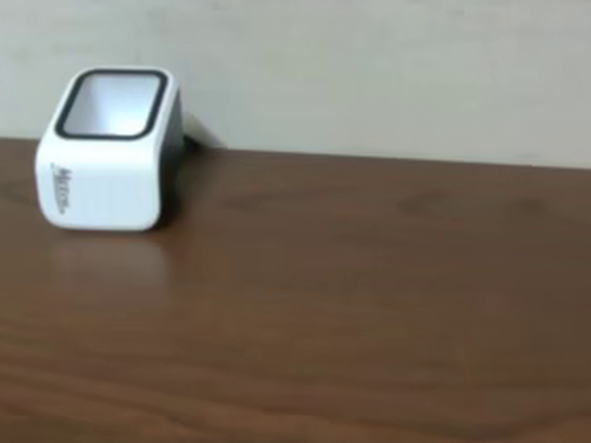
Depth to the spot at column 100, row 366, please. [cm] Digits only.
37.6
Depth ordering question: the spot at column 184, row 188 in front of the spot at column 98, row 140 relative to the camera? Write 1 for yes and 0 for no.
0
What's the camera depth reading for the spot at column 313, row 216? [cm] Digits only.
52.6
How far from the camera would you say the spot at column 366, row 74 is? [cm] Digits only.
59.2
